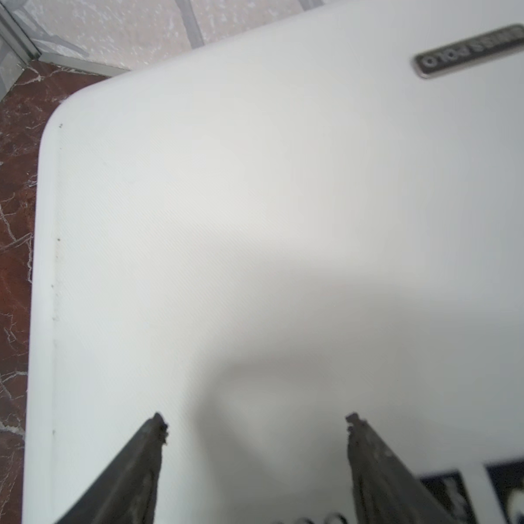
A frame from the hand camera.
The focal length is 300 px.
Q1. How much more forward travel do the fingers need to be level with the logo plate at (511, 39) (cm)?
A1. 10.6

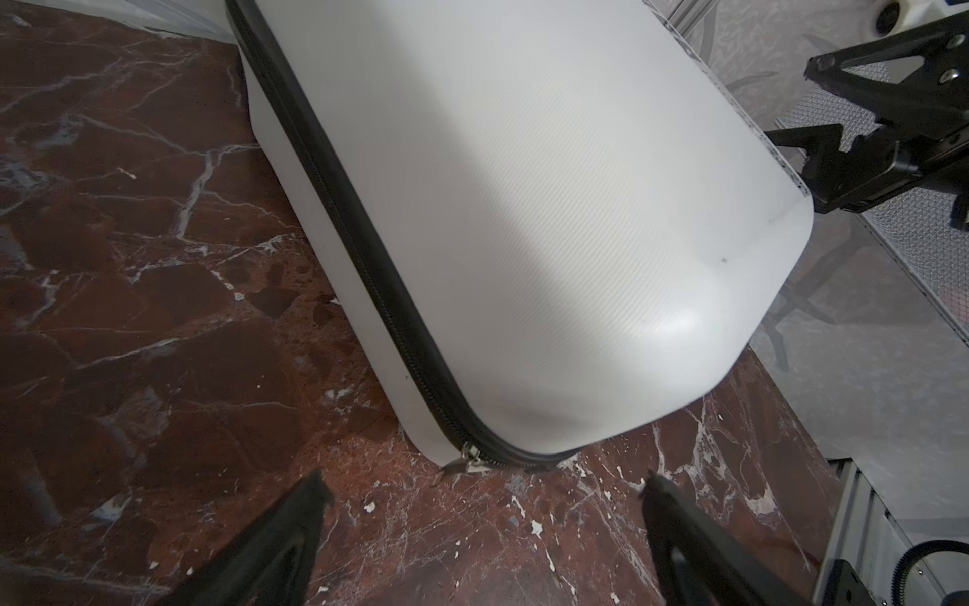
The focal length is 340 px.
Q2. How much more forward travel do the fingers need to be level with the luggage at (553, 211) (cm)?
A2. 4.0

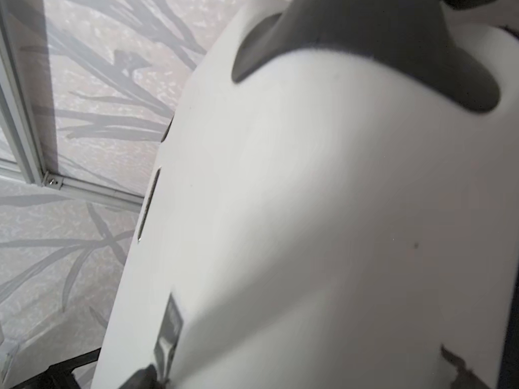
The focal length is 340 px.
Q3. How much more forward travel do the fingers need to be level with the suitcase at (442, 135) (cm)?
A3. 3.0

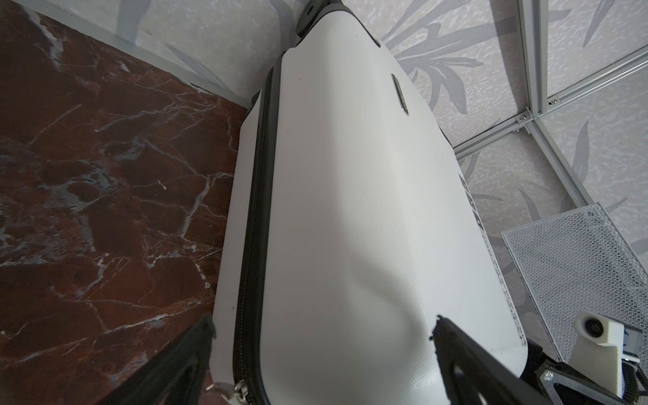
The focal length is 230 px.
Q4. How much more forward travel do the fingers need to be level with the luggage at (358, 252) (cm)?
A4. 3.3

